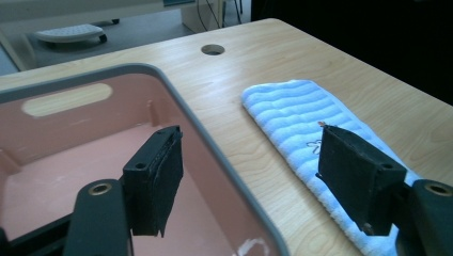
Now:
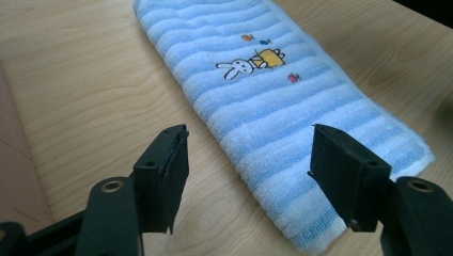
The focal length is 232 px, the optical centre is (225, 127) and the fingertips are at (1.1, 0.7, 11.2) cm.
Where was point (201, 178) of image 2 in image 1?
[303, 220]
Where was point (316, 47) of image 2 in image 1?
[370, 132]
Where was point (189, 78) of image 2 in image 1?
[292, 153]
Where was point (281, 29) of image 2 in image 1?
[343, 117]
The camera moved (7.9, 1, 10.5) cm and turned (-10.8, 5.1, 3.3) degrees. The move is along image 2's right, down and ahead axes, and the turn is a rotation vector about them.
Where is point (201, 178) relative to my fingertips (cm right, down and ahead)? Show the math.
Match in image 1: (303, 220)
Lens distortion: small
With the camera's turn undone = (303, 220) rotated by (10.8, -5.1, -3.3) degrees = (281, 167)
Shift in x = 281 − 201 = 80 px
Pixels from centre = 281 − 225 = 56 px
Depth = (focal length × move right − pixels from centre × move ahead) / shift = (232 × 7.9 − 56 × 10.5) / 80 = (1832.8 − 588) / 80 = 1244.8 / 80 = 15.6 cm
Right of the camera = (x − centre x) × depth / focal length = (201 − 225) × 15.6 / 232 = -1.6 cm
Down from the camera = (y − centre y) × depth / focal length = (178 − 127) × 15.6 / 232 = 3.4 cm
From the fingertips = (right, down, depth) − fingertips = (-1.6, 3.4, 15.6) − (1.1, 0.7, 11.2) = (-2.7, 2.7, 4.4) cm
If I closed now, would that point be between the fingertips? no
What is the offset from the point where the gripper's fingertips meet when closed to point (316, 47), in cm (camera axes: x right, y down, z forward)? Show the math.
Match in image 1: (370, 132)
Lens distortion: small
With the camera's turn undone = (370, 132) rotated by (10.8, -5.1, -3.3) degrees = (344, 81)
Shift in y = 81 − 47 = 34 px
Pixels from centre = 81 − 127 = -46 px
Depth = (focal length × move down − pixels from centre × move ahead) / shift = (232 × 1 − (-46) × 10.5) / 34 = (232 − (-483)) / 34 = 715 / 34 = 21.0 cm
Right of the camera = (x − centre x) × depth / focal length = (316 − 225) × 21.0 / 232 = 8.2 cm
Down from the camera = (y − centre y) × depth / focal length = (47 − 127) × 21.0 / 232 = -7.2 cm
From the fingertips = (right, down, depth) − fingertips = (8.2, -7.2, 21.0) − (1.1, 0.7, 11.2) = (7.1, -7.9, 9.8) cm
If I closed now, would that point be between the fingertips? no
